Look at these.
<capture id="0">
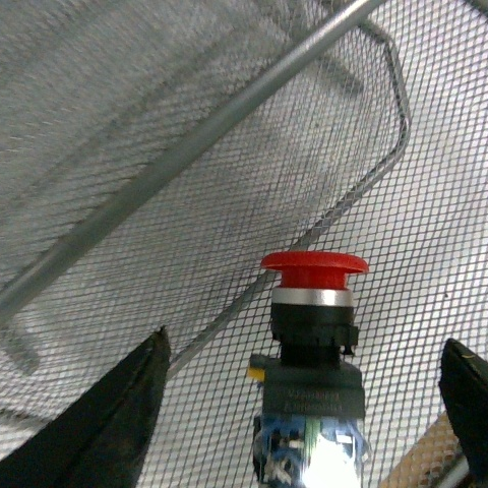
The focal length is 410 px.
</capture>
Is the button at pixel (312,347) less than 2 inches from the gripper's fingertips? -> yes
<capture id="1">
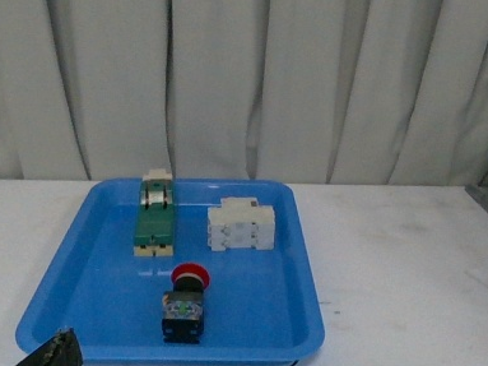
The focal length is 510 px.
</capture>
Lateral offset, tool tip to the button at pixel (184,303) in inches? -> left: 2.0
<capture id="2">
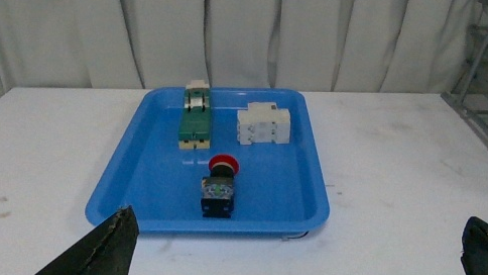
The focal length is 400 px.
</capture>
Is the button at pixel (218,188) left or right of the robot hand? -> left
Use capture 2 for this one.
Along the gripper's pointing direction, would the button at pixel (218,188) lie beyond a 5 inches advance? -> yes
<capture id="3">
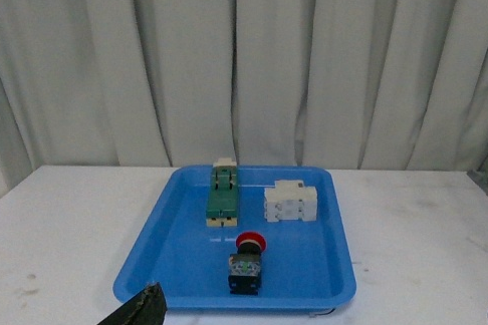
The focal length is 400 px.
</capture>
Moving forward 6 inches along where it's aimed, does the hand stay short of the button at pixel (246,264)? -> yes
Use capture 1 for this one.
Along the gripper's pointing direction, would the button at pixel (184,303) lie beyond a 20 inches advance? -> no
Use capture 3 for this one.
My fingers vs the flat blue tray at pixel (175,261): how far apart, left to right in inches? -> left: 5.8
